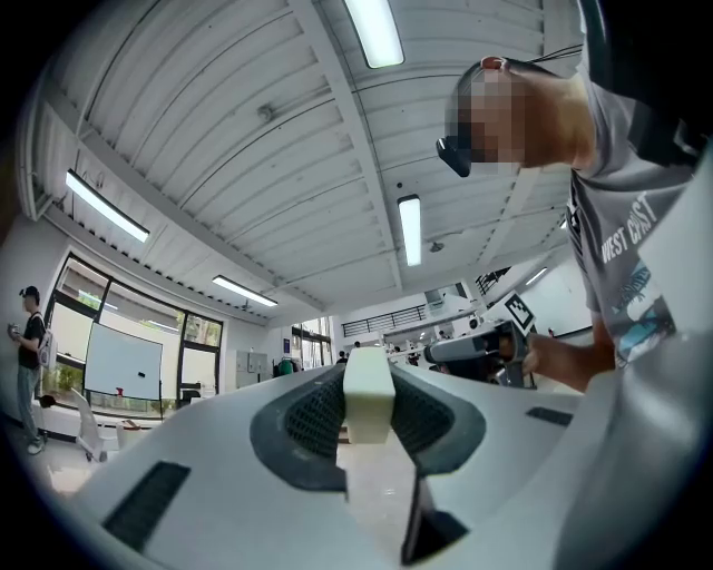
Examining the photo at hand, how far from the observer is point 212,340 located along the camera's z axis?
10.148ft

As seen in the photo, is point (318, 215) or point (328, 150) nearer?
point (328, 150)

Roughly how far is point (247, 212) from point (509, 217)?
12.007ft

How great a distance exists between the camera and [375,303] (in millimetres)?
3821

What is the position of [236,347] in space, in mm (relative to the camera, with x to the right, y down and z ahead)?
(-2979, 1457, 3415)

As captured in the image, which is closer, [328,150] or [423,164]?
[328,150]

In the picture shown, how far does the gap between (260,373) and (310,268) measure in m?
2.847

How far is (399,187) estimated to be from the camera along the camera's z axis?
1633 mm

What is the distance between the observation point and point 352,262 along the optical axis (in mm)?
2703

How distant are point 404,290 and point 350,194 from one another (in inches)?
101.12

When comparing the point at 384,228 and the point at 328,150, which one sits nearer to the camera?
the point at 328,150

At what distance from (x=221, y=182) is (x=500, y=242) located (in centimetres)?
411.8

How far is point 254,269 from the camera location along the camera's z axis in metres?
2.250

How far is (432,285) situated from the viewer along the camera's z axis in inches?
140.25

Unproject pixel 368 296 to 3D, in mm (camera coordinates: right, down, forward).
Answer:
(164, 220, 3924)

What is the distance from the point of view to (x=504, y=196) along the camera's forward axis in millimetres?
1787

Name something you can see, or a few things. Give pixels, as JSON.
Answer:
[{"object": "pale cream food block", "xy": [368, 406]}]

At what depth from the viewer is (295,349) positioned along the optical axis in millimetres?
5326
